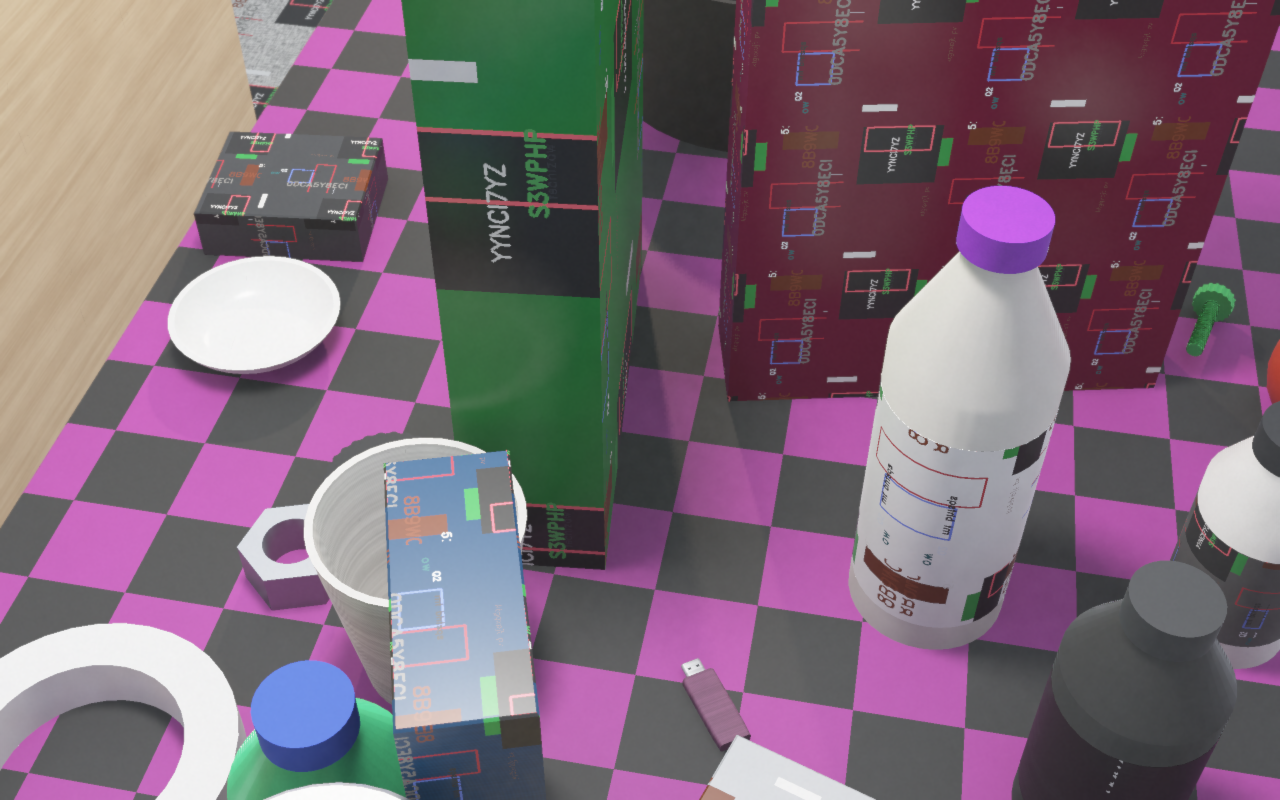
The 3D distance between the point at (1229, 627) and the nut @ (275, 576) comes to 37.9 cm.
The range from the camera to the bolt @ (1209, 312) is 74.0 cm.
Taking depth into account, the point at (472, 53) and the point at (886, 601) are 27.8 cm apart.
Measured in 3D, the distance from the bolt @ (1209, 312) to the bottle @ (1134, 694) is 31.6 cm.
